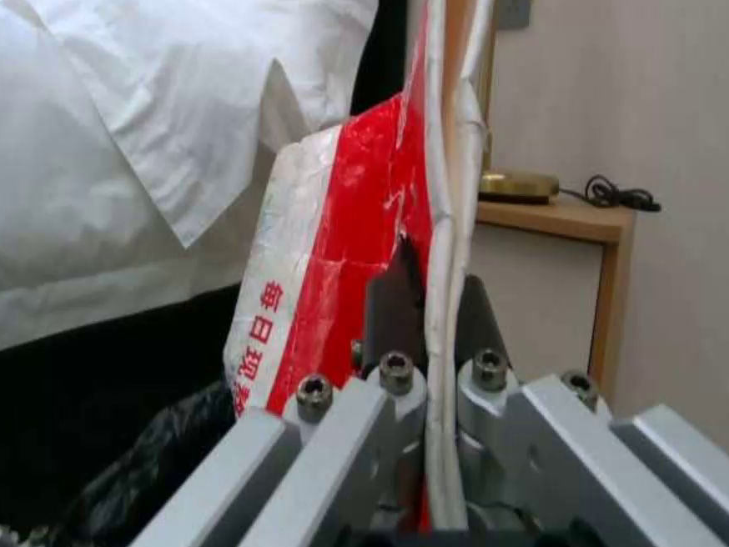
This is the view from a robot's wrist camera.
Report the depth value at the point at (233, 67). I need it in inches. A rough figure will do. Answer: About 17 inches from the camera.
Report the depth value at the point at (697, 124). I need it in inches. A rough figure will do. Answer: About 25 inches from the camera.
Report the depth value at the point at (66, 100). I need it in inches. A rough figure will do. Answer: About 15 inches from the camera.
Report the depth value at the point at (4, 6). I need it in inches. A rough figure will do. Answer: About 15 inches from the camera.
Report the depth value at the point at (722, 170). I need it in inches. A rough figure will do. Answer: About 25 inches from the camera.
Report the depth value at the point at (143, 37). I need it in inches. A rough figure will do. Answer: About 17 inches from the camera.
